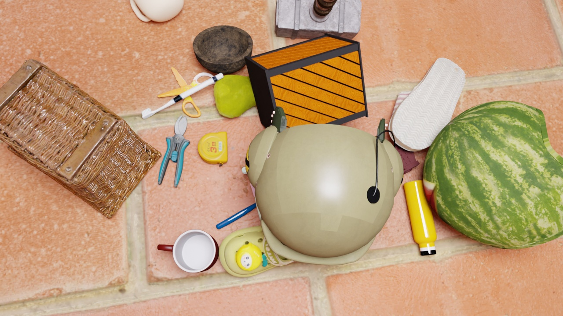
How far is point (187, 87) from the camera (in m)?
0.84
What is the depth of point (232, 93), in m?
0.80
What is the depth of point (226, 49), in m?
0.81
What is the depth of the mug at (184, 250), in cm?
72.6
